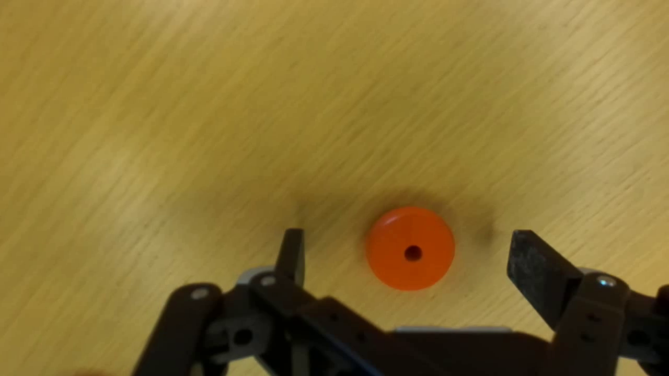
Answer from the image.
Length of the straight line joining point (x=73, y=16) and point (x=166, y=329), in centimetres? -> Approx. 11.9 centimetres.
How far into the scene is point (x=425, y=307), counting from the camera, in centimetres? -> Approx. 18.1 centimetres.
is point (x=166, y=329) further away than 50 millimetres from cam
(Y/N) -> Y.
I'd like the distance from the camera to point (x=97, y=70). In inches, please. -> Approx. 5.7 inches.
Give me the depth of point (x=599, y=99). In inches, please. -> Approx. 6.1 inches.
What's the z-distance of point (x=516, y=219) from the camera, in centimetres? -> Approx. 17.0 centimetres.
